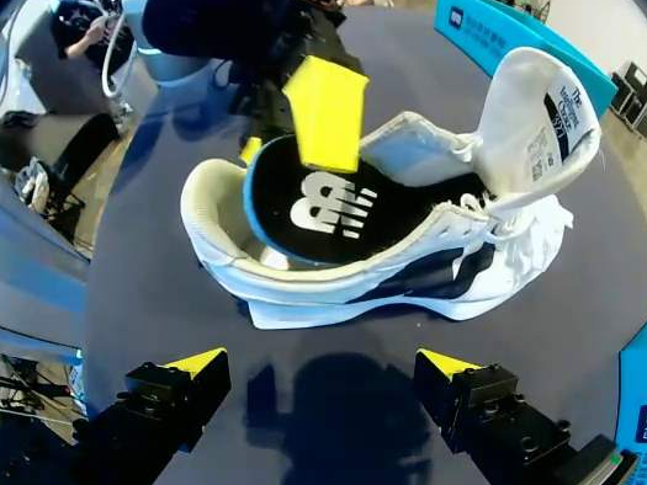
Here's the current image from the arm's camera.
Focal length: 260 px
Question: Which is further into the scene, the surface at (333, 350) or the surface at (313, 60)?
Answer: the surface at (333, 350)

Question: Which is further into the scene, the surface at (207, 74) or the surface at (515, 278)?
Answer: the surface at (207, 74)

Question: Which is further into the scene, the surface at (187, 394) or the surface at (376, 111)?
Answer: the surface at (376, 111)

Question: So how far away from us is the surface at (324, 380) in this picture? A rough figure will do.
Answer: 7 in

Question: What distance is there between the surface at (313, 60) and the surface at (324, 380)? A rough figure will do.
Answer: 8 in

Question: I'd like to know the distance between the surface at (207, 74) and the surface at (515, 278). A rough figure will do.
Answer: 22 in

